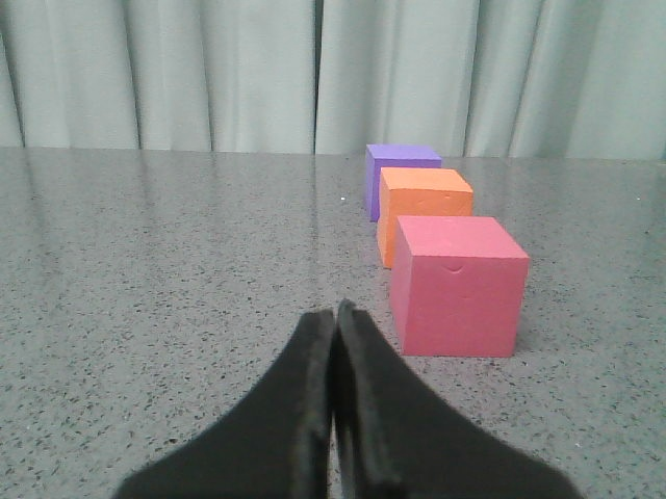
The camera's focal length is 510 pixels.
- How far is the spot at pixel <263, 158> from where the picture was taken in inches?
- ~27in.
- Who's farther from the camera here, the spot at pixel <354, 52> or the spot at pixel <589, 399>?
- The spot at pixel <354, 52>.
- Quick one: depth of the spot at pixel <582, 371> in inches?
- ~11in.
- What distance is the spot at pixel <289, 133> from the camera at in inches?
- ~28in.
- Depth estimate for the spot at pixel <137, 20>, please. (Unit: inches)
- ~26in.
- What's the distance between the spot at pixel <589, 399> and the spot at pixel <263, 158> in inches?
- ~20in.
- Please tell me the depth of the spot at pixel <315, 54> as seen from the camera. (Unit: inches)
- ~26in.
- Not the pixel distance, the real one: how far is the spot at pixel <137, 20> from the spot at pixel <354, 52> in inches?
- ~11in.
